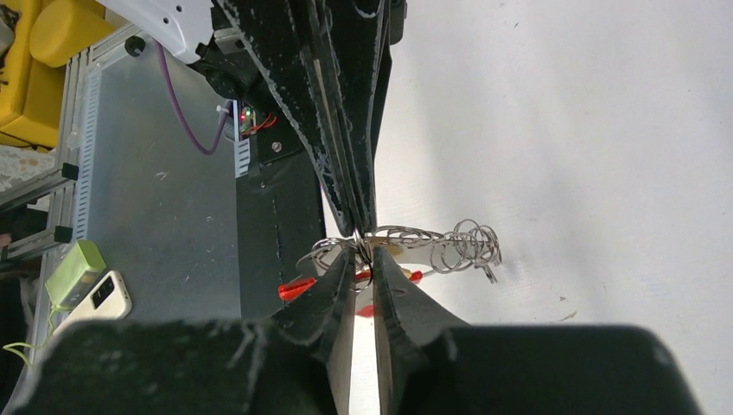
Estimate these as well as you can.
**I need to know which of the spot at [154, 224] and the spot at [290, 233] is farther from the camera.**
The spot at [154, 224].

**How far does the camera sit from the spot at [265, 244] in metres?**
0.492 meters.

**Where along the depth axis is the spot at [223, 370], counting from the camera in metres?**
0.031 meters.

